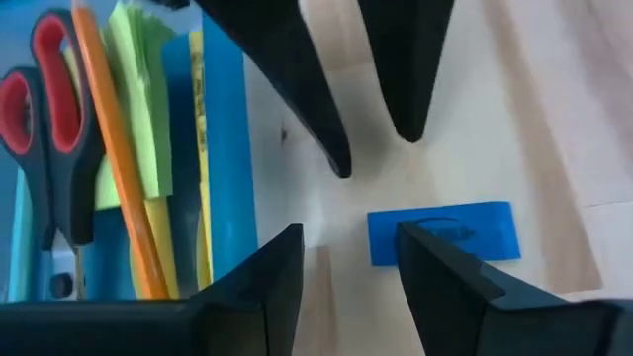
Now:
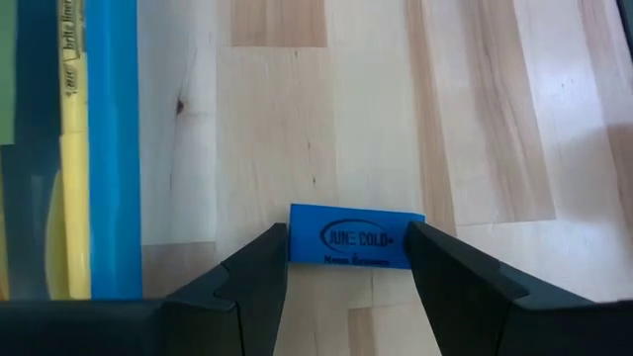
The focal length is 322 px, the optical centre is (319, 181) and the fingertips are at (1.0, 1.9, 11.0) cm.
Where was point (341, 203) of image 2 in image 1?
[442, 201]
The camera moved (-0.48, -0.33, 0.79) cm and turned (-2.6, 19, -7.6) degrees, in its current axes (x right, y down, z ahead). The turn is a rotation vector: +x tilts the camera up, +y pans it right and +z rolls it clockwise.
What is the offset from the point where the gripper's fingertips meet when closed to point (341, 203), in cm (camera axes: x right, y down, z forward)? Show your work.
Same point in image 1: (442, 201)
Lens distortion: small
Corrected for the turn = (442, 201) rotated by (2.6, -19, 7.6) degrees = (327, 194)
Shift in x = 327 - 341 = -14 px
Pixels from centre = 327 - 319 = 8 px
Depth = (focal length * move right - pixels from centre * move ahead) / shift = (322 * (-0.48) - 8 * 0.79) / (-14) = (-154.56 - 6.32) / (-14) = -160.88 / (-14) = 11.5 cm
Right of the camera = (x - centre x) * depth / focal length = (341 - 319) * 11.5 / 322 = 0.8 cm
Down from the camera = (y - centre y) * depth / focal length = (203 - 181) * 11.5 / 322 = 0.8 cm
From the fingertips = (right, down, depth) - fingertips = (0.8, 0.8, 11.5) - (1.0, 1.9, 11.0) = (-0.2, -1.1, 0.5) cm
Would the fingertips close on that exact spot? maybe
